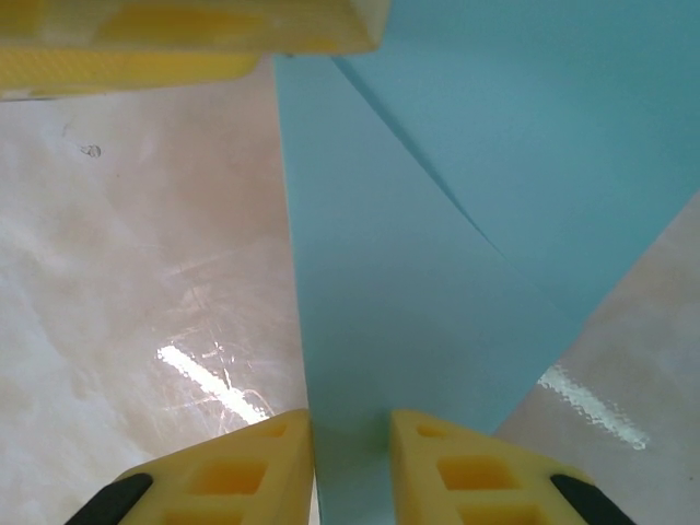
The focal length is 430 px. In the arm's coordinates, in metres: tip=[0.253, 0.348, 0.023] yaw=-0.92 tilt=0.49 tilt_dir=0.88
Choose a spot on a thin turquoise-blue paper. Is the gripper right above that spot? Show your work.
Thin turquoise-blue paper: at (485, 168)
Spot straight below the gripper: (359, 410)
Offset right in the picture ≈ 0.031 m
Offset up in the picture ≈ 0.058 m
Picture right, in the arm's axes = (cos(yaw), sin(yaw)) = (cos(-0.92), sin(-0.92)) = (0.606, -0.796)
Picture up, in the arm's axes = (-sin(yaw), cos(yaw)) = (0.796, 0.606)
Move = offset right × picture right + offset up × picture up = 0.031 × (0.606, -0.796) + 0.058 × (0.796, 0.606) = (0.065, 0.010) m
Goal = tip + move = (0.253, 0.348) + (0.065, 0.010) = (0.318, 0.358) m
Length of the move = √(0.065² + 0.010²) = 0.066 m
Lined up (within 0.02 m)? 0.066 ≥ 0.02, so no
